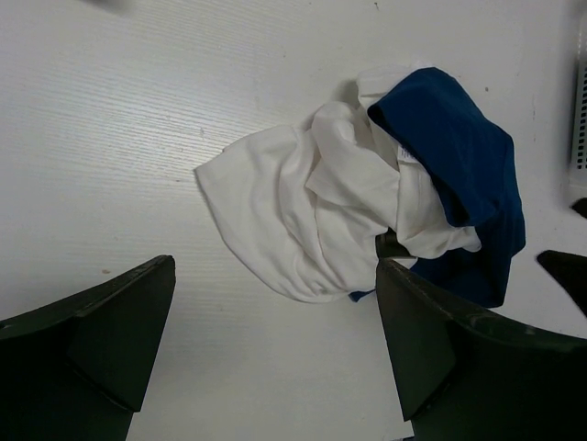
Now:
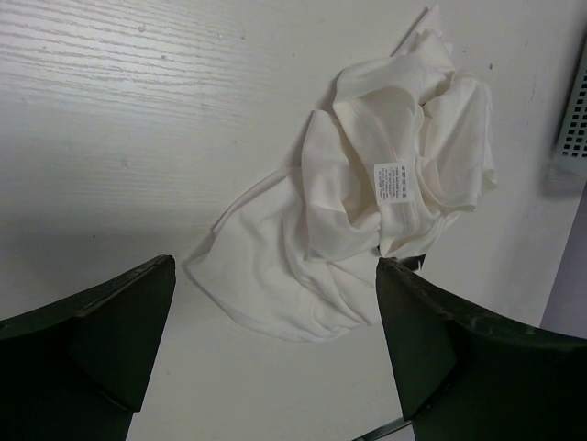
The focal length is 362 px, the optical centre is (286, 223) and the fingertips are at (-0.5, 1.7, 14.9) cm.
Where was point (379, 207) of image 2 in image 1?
[398, 162]
